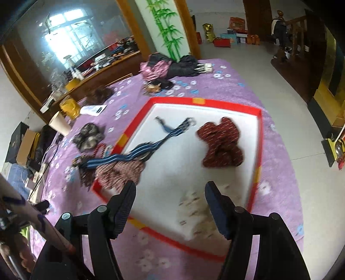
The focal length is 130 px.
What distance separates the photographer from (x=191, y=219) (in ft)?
0.57

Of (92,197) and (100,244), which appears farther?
(92,197)

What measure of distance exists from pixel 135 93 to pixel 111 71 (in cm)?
38.6

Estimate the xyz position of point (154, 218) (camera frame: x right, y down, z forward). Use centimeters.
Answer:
(-2.5, 11.1, 19.0)

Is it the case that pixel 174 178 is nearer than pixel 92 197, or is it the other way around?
pixel 174 178

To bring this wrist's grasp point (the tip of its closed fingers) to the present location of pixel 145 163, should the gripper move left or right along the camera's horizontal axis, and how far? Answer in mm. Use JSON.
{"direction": "left", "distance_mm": 49}

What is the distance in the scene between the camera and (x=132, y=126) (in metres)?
0.29

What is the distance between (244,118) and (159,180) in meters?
0.21

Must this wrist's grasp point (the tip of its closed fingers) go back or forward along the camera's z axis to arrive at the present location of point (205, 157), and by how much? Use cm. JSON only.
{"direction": "forward", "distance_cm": 7.0}

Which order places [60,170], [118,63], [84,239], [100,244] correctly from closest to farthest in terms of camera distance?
[100,244]
[84,239]
[60,170]
[118,63]

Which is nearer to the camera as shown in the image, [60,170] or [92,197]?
[92,197]

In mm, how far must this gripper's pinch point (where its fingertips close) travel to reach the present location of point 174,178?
89

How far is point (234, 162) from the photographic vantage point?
0.17m

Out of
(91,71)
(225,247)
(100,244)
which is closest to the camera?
(100,244)

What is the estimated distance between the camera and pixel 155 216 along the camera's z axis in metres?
0.19

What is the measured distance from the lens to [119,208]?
7.5cm

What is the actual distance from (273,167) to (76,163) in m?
0.42

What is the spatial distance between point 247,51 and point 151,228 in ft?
11.15

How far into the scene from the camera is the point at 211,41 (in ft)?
8.51

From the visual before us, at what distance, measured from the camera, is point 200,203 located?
0.18 m

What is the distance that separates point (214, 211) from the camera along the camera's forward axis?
0.09 metres

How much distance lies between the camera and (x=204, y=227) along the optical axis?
161mm

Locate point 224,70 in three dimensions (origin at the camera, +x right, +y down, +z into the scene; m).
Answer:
(0.183, -0.267, 0.369)

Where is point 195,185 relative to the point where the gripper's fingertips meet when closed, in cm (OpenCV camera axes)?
(3.8, 2.1, 7.0)

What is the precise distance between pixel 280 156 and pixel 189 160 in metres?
0.17

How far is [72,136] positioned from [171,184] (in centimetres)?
47.0

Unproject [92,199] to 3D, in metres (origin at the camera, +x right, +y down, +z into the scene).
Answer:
(-0.180, 0.119, 0.250)
